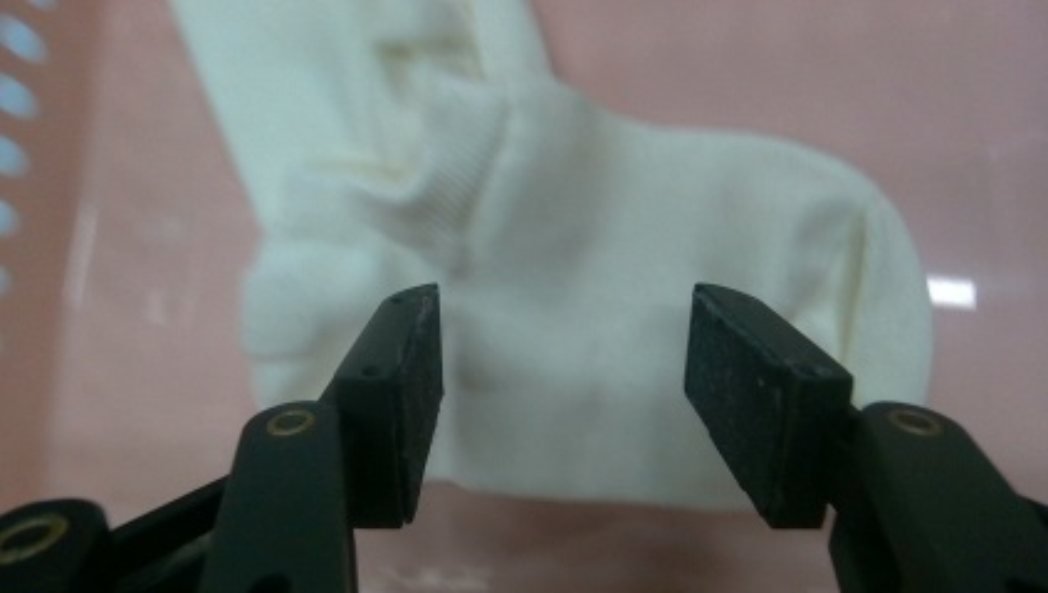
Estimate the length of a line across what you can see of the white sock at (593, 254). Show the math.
Real span: about 13.0 cm
Opposite edges: (260, 254), (913, 254)
Span in the image = 913 - 260 = 653 px
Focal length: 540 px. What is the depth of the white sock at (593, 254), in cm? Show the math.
Depth = focal length * real span / span in the image = 540 * 13.0 / 653 = 10.8 cm
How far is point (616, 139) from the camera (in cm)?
12.1
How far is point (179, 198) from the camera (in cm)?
14.3
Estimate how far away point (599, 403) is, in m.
0.113
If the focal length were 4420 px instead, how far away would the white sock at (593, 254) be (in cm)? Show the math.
Depth = focal length * real span / span in the image = 4420 * 13.0 / 653 = 88.0 cm
